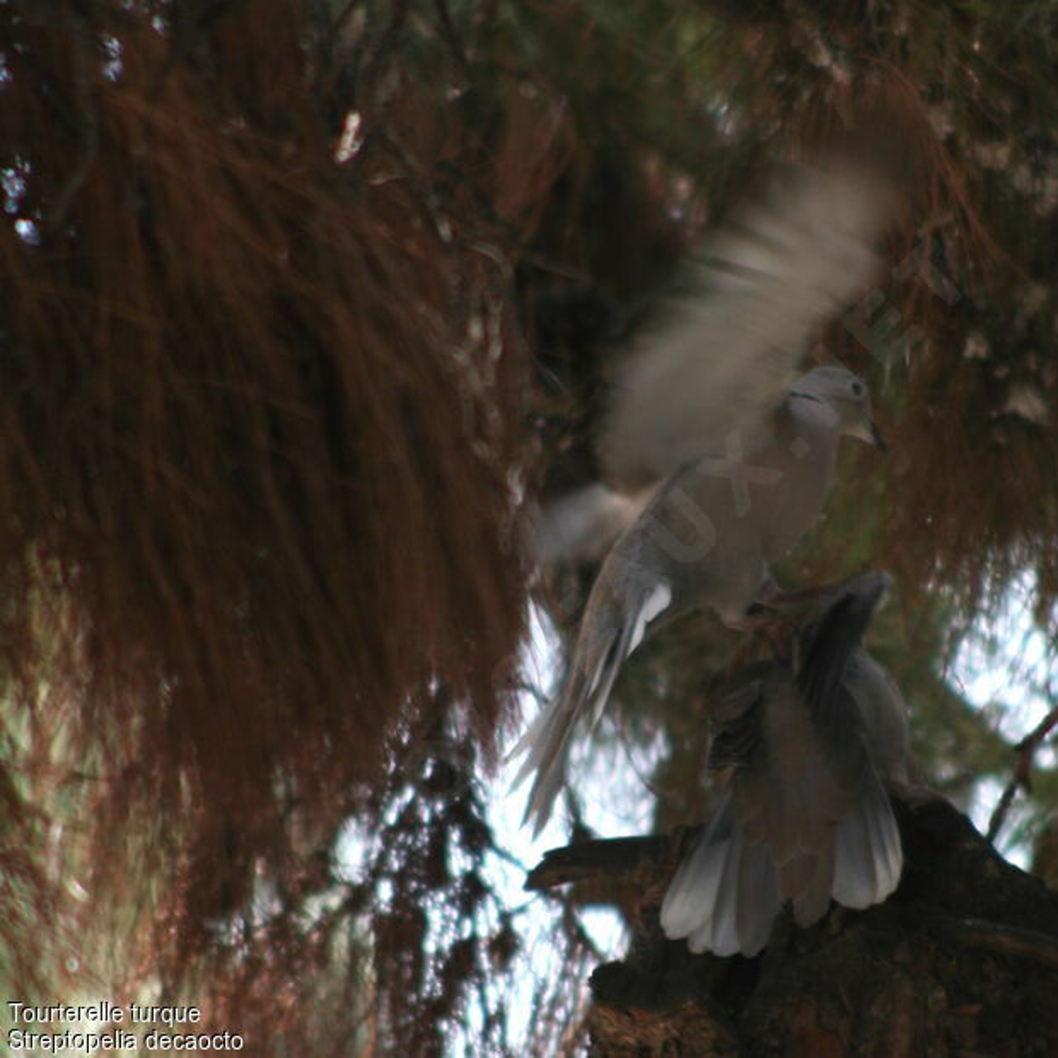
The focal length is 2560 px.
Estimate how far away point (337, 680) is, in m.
1.012
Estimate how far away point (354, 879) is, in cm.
118.9
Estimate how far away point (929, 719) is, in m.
1.458
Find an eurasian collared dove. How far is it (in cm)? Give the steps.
Position in the image: (724, 434)
Opposite edges: (540, 828), (847, 168)
Size in pixels = √((847 − 540)² + (828 − 168)²) = 728 px
True size ≈ 34.0 cm
Distance from the camera = focal length × true size / size in pixels = 2560 × 34.0 / 728 = 119.6 cm
